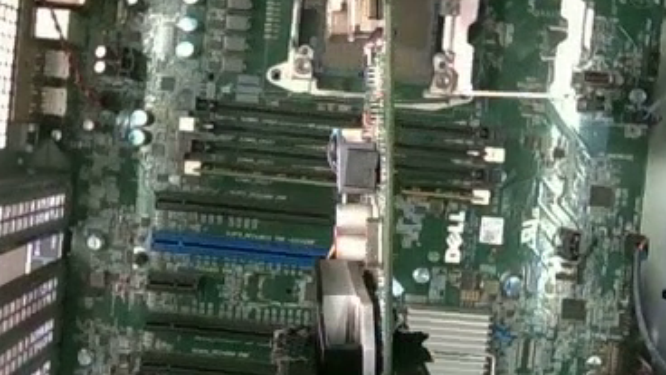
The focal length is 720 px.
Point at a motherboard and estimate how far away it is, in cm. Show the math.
Pixel: (209, 111)
Endpoints: (49, 126), (643, 171)
Size in the image = √((643 - 49)² + (171 - 126)²) = 596 px
Physical size ≈ 29.7 cm
Distance = focal length × physical size / size in the image = 720 × 29.7 / 596 = 35.9 cm
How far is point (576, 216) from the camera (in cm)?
35.7
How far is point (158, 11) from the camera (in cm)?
35.7
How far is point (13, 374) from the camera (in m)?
0.303
